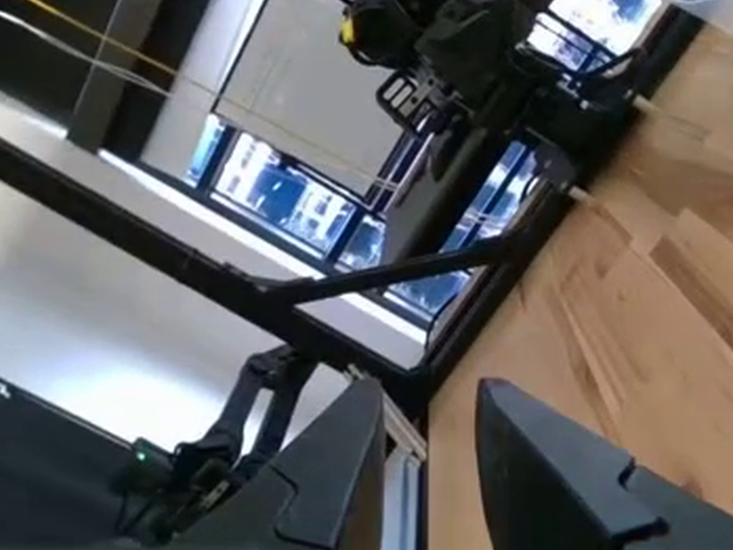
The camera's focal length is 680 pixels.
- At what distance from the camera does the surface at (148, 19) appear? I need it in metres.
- 3.458 metres from the camera.
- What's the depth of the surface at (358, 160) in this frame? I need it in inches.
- Looks like 142.0 inches.
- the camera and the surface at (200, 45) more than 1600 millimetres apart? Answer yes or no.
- yes
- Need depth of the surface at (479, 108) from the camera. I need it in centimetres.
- Roughly 71.3 centimetres from the viewpoint.
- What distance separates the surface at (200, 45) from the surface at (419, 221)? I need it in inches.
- About 104.1 inches.
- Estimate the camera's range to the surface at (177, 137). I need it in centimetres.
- 365.6 centimetres or so.
